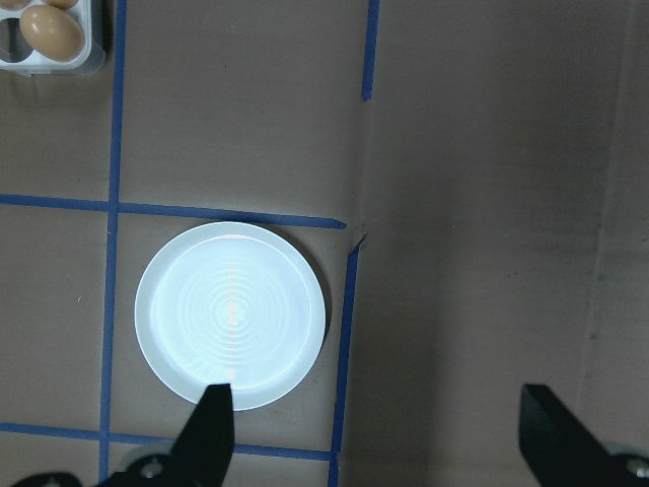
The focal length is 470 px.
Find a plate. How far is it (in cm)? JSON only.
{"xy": [231, 314], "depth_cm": 46.2}
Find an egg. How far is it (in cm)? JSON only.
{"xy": [54, 30], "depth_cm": 39.2}
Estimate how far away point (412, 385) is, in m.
0.467
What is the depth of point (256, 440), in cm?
47.7
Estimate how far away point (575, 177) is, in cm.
44.3
